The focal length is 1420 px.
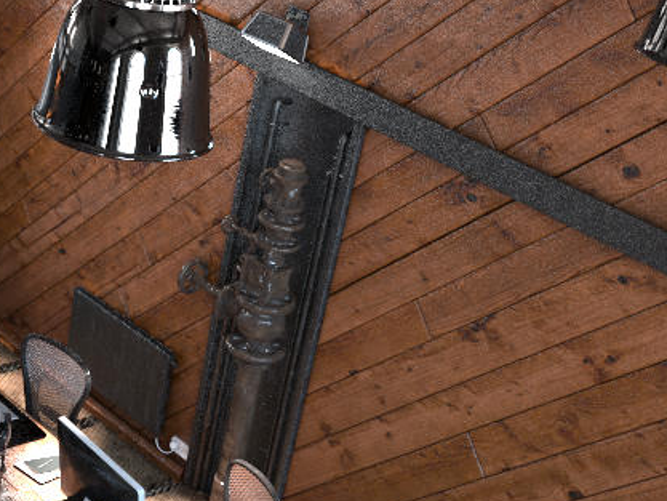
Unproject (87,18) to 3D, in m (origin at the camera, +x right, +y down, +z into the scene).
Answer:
(-0.57, -0.53, 3.28)

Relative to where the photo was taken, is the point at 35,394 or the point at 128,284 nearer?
the point at 35,394

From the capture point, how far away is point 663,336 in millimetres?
6426

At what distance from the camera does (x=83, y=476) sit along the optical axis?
22.3ft

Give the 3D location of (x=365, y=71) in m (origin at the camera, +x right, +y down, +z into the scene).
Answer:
(0.16, -0.91, 7.41)

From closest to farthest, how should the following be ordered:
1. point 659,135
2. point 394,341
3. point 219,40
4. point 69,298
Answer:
point 659,135 < point 394,341 < point 219,40 < point 69,298

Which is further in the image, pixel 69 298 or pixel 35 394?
pixel 69 298

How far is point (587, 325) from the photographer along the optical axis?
6.69 metres

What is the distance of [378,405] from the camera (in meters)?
7.70

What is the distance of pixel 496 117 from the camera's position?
6.88 metres

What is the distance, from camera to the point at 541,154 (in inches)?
265

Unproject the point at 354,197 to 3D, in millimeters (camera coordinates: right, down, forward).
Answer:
(106, -275, 7592)

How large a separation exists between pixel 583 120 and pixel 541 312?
94 centimetres

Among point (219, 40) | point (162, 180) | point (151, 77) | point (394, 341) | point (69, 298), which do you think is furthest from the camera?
point (69, 298)

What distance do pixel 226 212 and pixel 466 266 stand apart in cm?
176

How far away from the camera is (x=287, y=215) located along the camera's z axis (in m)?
7.79

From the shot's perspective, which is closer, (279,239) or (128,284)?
(279,239)

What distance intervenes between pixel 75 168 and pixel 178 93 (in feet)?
20.0

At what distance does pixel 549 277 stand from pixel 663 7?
6.81 feet

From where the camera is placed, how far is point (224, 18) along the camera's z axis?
26.5 feet

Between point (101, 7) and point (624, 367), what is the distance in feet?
13.0

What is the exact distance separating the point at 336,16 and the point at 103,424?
3.41 metres

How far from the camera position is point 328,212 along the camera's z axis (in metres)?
7.77
